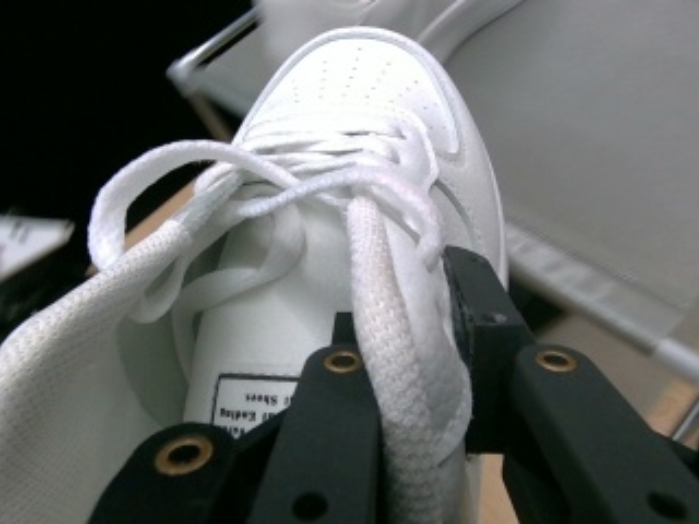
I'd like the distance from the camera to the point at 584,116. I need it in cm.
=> Looks like 25.6 cm.
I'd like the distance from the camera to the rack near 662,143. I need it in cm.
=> Looks like 22.7 cm.
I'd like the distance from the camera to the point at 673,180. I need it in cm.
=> Looks like 21.4 cm.
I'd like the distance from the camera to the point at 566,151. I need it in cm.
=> Looks like 24.6 cm.
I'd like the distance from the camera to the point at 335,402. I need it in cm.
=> Looks like 6.6 cm.
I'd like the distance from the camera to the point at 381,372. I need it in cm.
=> Looks like 7.1 cm.
